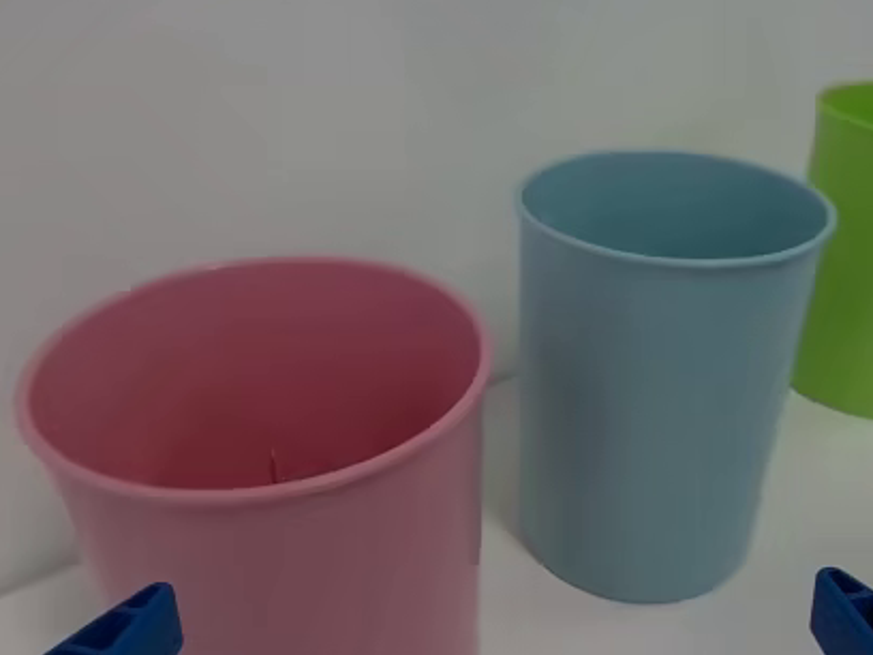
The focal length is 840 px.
Between the light blue bin at x=657, y=403 and the pink bin at x=296, y=619, the distance is 22 cm.
The depth of the pink bin at x=296, y=619 is 27 cm.
Edge to edge, the light blue bin at x=657, y=403 spans 14 cm.
Measured along its longest side, the light blue bin at x=657, y=403 is about 27 cm.
In camera coordinates, the light blue bin at x=657, y=403 has a depth of 42 cm.
